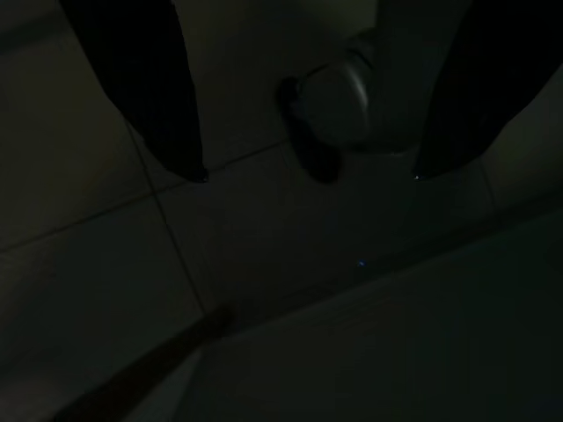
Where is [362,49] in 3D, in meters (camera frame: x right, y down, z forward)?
(0.061, -0.127, 0.262)

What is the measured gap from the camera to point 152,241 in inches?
24.23

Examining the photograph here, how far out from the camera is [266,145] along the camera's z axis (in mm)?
601

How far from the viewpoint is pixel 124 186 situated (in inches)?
23.93

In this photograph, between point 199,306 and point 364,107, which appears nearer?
point 364,107

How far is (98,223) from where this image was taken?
0.613 meters

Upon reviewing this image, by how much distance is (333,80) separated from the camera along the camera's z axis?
279 millimetres

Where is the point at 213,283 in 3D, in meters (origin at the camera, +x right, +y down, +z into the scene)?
(-0.122, 0.118, 0.619)

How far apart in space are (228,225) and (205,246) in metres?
0.055

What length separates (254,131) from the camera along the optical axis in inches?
23.61

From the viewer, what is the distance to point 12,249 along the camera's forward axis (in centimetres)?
61.4

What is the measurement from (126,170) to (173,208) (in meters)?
0.105

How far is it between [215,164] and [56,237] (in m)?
0.312

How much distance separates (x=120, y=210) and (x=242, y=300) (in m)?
0.266

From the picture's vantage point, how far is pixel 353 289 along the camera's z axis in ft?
1.810

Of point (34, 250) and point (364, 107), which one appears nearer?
point (364, 107)

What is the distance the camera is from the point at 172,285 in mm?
620

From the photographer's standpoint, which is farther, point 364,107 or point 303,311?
point 303,311

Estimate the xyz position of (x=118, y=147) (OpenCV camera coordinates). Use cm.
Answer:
(-28.3, -12.1, 60.1)

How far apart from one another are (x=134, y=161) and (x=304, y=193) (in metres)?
0.301

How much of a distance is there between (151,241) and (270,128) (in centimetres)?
28.7
